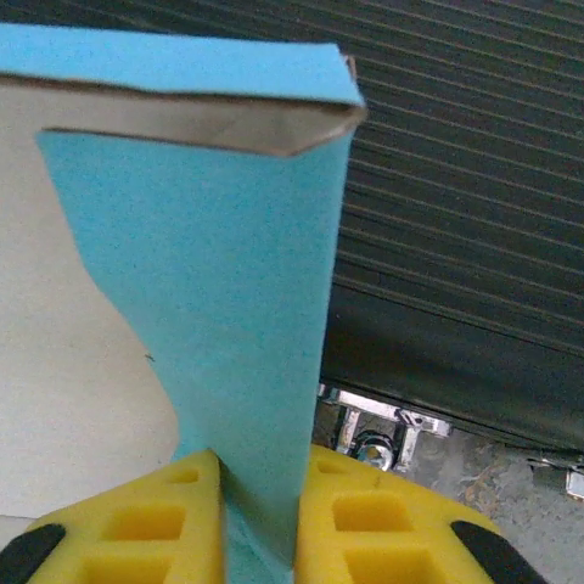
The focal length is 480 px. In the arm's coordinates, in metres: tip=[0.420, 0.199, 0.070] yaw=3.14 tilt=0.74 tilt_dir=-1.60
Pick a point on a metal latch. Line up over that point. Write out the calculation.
Metal latch: pixel (378, 432)
Spot straight below the gripper: (257, 472)
Error right in the image ~ 0.030 m
Error up in the image ~ 0.007 m
Image right, in the arm's axes = (cos(yaw), sin(yaw)) = (cos(3.14), sin(3.14)) = (-1.000, 0.002)
Image up, in the arm's axes = (-sin(yaw), cos(yaw)) = (-0.002, -1.000)
Move = error right * image right + error up * image up = 0.030 * (-1.000, 0.002) + 0.007 * (-0.002, -1.000) = (-0.030, -0.007) m
Goal = tip + move = (0.420, 0.199) + (-0.030, -0.007) = (0.390, 0.192) m
Distance to move = sqrt((-0.030)**2 + (-0.007)**2) = 0.031 m
Lined up before moving (within 0.02 m)? 0.031 >= 0.02, so no
